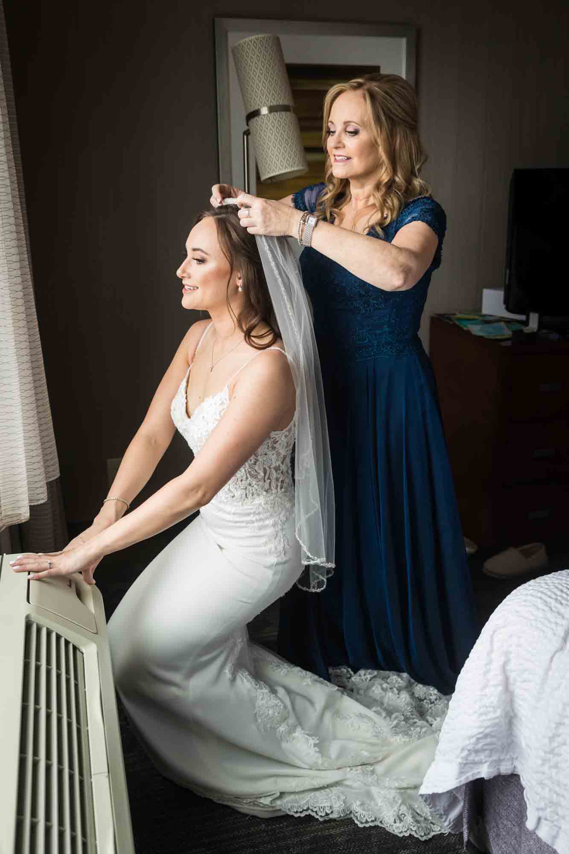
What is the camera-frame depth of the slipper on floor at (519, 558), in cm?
285.9
